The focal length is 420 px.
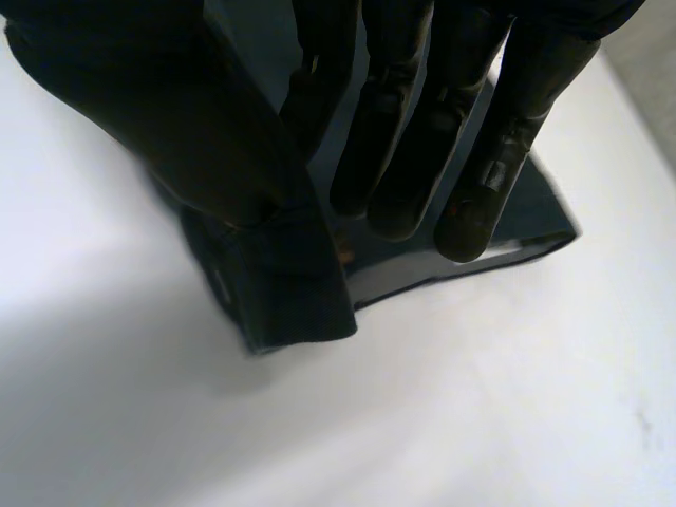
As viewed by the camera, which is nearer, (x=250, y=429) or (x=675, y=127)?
(x=250, y=429)

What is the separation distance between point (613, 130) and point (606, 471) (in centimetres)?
44.7

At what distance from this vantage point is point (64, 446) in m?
0.17

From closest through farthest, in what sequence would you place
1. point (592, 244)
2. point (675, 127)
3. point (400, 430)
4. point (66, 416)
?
point (66, 416), point (400, 430), point (592, 244), point (675, 127)

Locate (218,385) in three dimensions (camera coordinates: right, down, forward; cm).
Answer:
(-5.8, 6.7, 20.6)

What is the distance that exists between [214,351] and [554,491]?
9.62 inches

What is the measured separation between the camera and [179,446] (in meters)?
0.19

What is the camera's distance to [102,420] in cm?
17.9

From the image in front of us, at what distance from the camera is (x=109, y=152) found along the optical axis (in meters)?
0.22

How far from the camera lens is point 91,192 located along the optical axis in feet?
0.69

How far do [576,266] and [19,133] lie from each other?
1.414 feet

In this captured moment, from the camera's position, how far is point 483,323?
0.992 ft

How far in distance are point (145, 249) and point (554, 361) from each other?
304 mm

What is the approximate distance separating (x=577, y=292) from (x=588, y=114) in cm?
29.0

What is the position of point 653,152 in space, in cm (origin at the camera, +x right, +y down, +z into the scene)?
(46.7, -14.3, 60.3)

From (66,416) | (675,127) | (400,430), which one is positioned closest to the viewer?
(66,416)

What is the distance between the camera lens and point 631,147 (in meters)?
0.57

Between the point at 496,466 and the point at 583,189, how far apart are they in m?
0.33

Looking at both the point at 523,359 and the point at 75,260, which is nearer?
the point at 75,260

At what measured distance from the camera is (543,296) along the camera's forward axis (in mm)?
348

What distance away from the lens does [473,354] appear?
0.29m

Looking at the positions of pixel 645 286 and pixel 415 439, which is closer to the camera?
pixel 415 439

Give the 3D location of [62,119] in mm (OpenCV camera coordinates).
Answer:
(-142, -68, 216)
